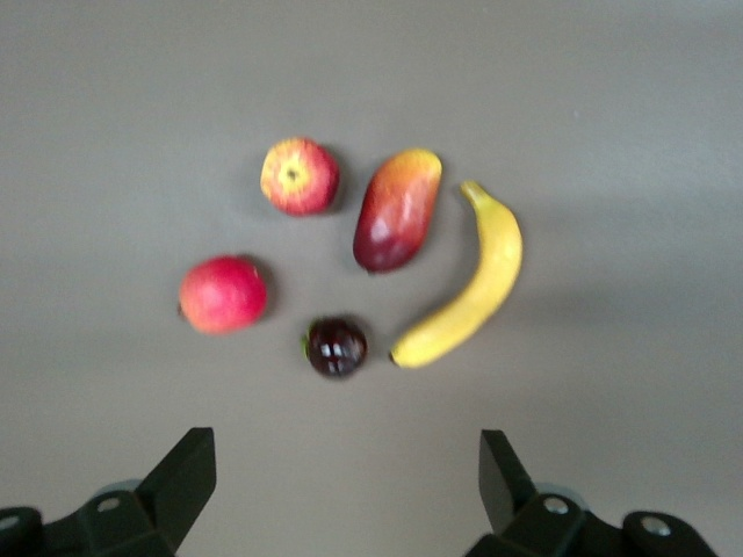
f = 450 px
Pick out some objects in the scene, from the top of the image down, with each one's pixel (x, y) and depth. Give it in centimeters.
- red yellow apple: [298, 175]; 39.0 cm
- red mango: [399, 199]; 39.5 cm
- yellow banana: [496, 274]; 41.4 cm
- red yellow apple: [222, 294]; 41.1 cm

